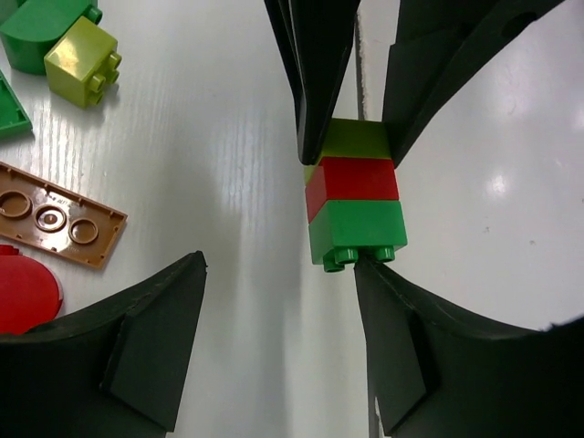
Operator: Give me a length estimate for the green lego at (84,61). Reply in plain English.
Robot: The estimated length of the green lego at (84,61) is 1.7 inches.
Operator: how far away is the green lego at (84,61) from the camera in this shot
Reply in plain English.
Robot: Measured from the camera, the green lego at (84,61) is 6.9 inches away.
